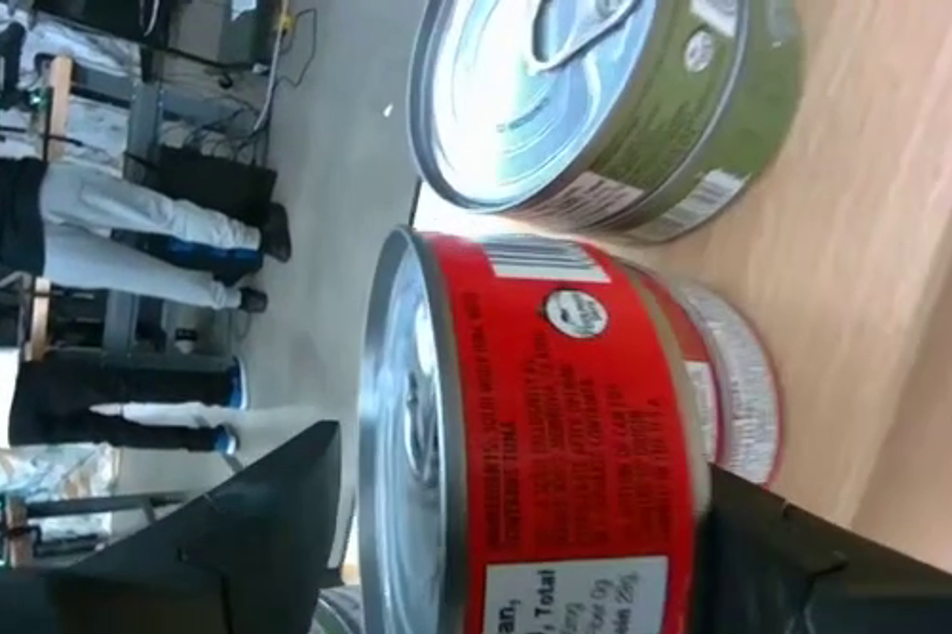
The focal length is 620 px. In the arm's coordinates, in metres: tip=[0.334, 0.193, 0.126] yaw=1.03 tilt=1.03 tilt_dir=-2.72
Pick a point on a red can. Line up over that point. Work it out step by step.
Red can: pixel (536, 477)
Going straight down, the gripper lands at: (736, 451)
Error right in the picture ≈ 0.028 m (measured parallel to the ground, though from here the point appears left of the landing spot)
Error up in the picture ≈ -0.003 m
Picture right, in the arm's axes = (cos(yaw), sin(yaw)) = (cos(1.03), sin(1.03)) = (0.515, 0.857)
Picture up, in the arm's axes = (-sin(yaw), cos(yaw)) = (-0.857, 0.515)
Move = error right * picture right + error up * picture up = 0.028 * (0.515, 0.857) + (-0.003) * (-0.857, 0.515) = (0.017, 0.022) m
Goal = tip + move = (0.334, 0.193) + (0.017, 0.022) = (0.351, 0.215) m
Length of the move = sqrt(0.017^2 + 0.022^2) = 0.028 m
Already lined up (within 0.02 m)? 0.028 >= 0.02, so no
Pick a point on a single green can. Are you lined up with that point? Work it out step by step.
Single green can: pixel (612, 103)
Going straight down, the gripper lands at: (736, 451)
Error right in the picture ≈ 0.014 m (measured parallel to the ground, though from here the point appears left of the landing spot)
Error up in the picture ≈ 0.070 m
Picture right, in the arm's axes = (cos(yaw), sin(yaw)) = (cos(1.03), sin(1.03)) = (0.515, 0.857)
Picture up, in the arm's axes = (-sin(yaw), cos(yaw)) = (-0.857, 0.515)
Move = error right * picture right + error up * picture up = 0.014 * (0.515, 0.857) + 0.070 * (-0.857, 0.515) = (-0.053, 0.048) m
Goal = tip + move = (0.334, 0.193) + (-0.053, 0.048) = (0.281, 0.241) m
Length of the move = sqrt((-0.053)^2 + 0.048^2) = 0.072 m
Lined up (within 0.02 m)? 0.072 >= 0.02, so no
